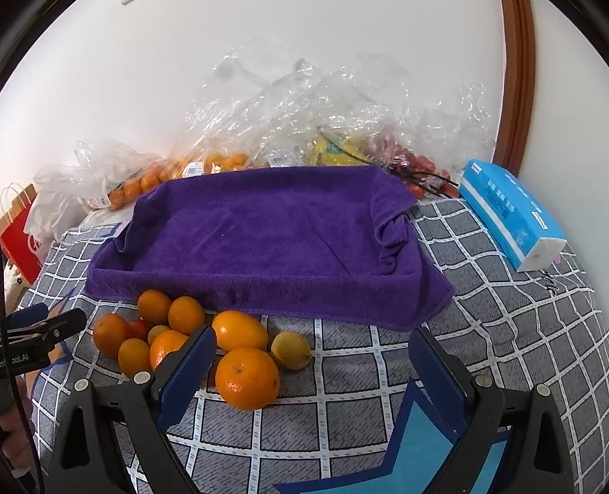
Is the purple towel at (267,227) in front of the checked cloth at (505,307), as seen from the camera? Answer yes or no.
no
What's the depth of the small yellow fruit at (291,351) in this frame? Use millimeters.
Somewhere near 148 mm.
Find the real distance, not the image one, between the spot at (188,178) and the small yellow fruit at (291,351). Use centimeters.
Roughly 31.3 cm.
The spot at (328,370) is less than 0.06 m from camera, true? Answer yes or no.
no
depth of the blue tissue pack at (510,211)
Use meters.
It's roughly 0.199 m from the lens.
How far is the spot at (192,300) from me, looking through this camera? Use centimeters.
About 17.9 cm.
